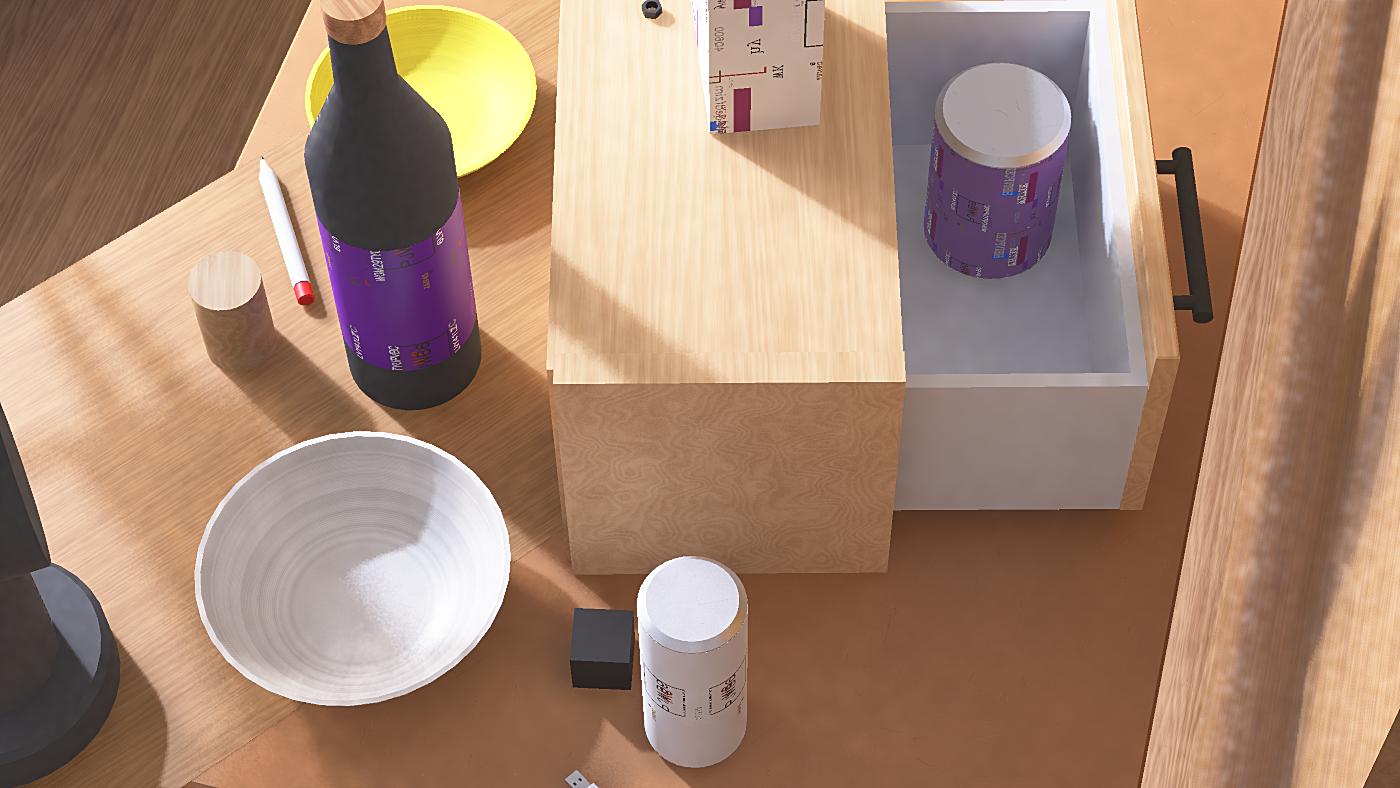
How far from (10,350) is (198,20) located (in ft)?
3.521

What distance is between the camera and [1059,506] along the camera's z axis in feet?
4.630

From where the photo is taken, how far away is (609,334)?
1.277 m

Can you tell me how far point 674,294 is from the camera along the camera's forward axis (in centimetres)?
129.0

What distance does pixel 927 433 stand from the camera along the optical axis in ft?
4.430

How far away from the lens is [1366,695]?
41.54 inches

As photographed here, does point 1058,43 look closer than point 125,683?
No

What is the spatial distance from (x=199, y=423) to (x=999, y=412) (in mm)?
455

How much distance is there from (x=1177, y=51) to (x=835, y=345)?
453 millimetres

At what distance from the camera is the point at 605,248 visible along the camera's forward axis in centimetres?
130.6

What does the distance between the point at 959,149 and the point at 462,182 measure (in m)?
0.321

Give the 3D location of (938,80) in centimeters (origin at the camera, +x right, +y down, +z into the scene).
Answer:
(13.7, -18.0, 150.1)

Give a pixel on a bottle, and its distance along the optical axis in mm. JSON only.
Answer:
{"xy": [391, 221], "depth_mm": 1330}

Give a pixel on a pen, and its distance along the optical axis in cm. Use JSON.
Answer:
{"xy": [285, 234], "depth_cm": 153.1}

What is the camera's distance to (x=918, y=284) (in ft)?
4.900

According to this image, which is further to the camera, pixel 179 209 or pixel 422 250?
pixel 179 209

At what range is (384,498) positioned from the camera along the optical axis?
142.5 centimetres

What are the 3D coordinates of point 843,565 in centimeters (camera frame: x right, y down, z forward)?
(7.7, 9.2, 140.7)
